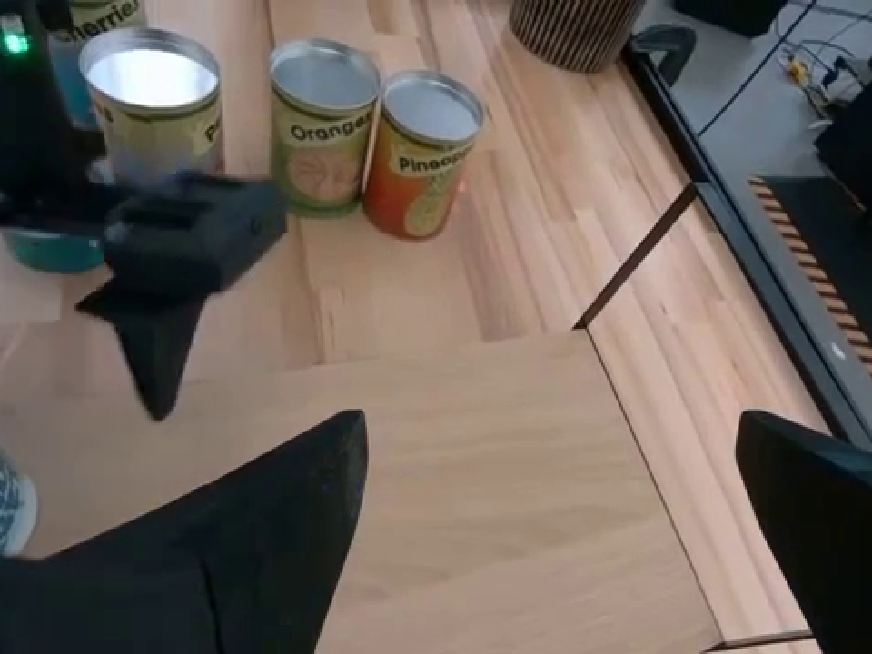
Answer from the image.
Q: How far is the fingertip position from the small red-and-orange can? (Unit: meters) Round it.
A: 0.32m.
